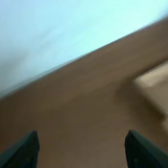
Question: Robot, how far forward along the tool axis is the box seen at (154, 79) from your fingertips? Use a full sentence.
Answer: For the fingertips to be even with the box seen at (154, 79), the arm must advance 34.9 centimeters.

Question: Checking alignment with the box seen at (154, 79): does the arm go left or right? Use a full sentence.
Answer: To bring the tool in line with the box seen at (154, 79), nudge it right.

